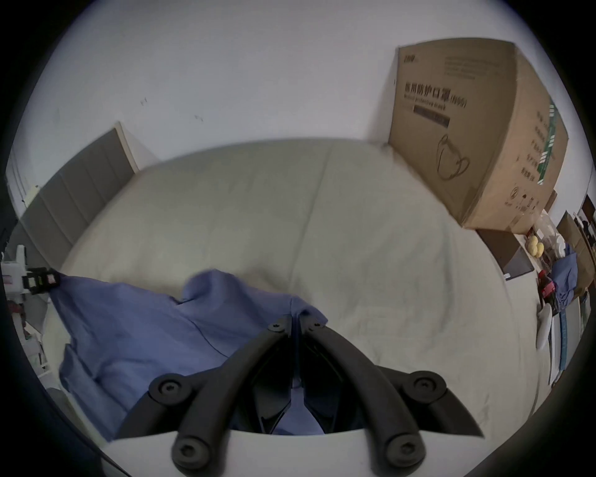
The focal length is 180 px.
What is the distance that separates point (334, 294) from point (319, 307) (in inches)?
1.09

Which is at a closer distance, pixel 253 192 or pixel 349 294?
pixel 349 294

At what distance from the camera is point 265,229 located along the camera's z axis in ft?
1.041

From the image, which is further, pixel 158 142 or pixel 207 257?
pixel 158 142

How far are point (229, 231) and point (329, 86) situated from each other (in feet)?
2.316

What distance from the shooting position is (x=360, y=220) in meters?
0.326

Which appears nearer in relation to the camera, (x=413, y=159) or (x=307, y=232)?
(x=307, y=232)

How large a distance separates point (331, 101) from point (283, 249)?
70.0cm

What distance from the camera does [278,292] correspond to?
9.31 inches

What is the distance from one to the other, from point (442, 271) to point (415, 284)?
0.241 feet

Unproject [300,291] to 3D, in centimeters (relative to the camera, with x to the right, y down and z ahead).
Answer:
(0.3, 7.3, 23.7)

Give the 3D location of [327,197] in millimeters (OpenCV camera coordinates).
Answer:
(65, -90, 377)

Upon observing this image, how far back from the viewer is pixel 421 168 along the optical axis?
464 millimetres

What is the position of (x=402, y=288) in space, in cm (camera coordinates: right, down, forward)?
(15.7, 7.4, 22.9)

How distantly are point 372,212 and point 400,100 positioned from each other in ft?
1.995

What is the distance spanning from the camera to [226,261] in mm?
274

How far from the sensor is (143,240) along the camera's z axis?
1.041 ft

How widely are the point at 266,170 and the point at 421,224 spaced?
1.391ft

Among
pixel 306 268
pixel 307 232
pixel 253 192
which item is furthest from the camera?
pixel 253 192

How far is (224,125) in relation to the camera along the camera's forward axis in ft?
2.222

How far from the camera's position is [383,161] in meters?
0.524

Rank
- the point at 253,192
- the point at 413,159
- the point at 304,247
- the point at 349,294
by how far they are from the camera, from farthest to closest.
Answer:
the point at 413,159
the point at 253,192
the point at 304,247
the point at 349,294

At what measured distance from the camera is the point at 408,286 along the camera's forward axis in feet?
0.754
